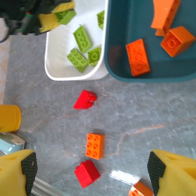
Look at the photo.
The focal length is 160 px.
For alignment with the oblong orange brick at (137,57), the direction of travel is right.
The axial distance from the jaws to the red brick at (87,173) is 14.8 cm.
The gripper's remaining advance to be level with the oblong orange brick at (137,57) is 23.1 cm.
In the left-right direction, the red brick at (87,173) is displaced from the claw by 0.9 cm to the left.
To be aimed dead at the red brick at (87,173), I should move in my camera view down.
